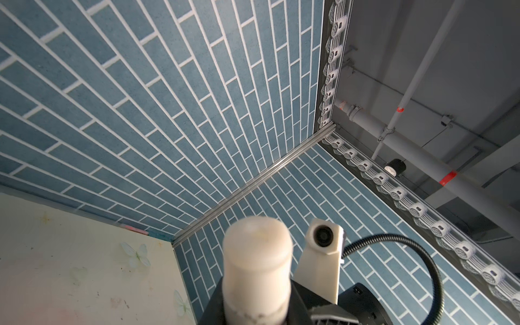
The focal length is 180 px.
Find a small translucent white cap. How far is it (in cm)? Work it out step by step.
Pixel: (257, 247)
Edges: (224, 270), (289, 271)
Span in pixels = √((289 − 224)² + (271 − 270)²) = 65 px
Physical span ≈ 2.2 cm
Depth = focal length × physical span ÷ span in pixels = 180 × 2.2 ÷ 65 = 6.1 cm
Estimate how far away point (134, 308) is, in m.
0.469
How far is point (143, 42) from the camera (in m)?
0.351
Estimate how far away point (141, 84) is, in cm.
39.3
